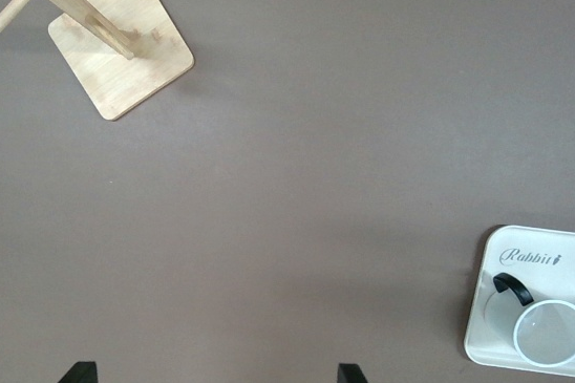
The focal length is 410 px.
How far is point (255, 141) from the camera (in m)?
0.60
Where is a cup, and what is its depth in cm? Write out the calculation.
Pixel: (542, 327)
Endpoints: (518, 352), (542, 299)
Span in pixels = sqrt((542 - 518)**2 + (352 - 299)**2) = 58 px
Actual span ~ 7.8 cm
Distance from the camera = focal length * actual span / span in pixels = 410 * 7.8 / 58 = 55.1 cm
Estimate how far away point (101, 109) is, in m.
0.60
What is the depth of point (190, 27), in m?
0.58
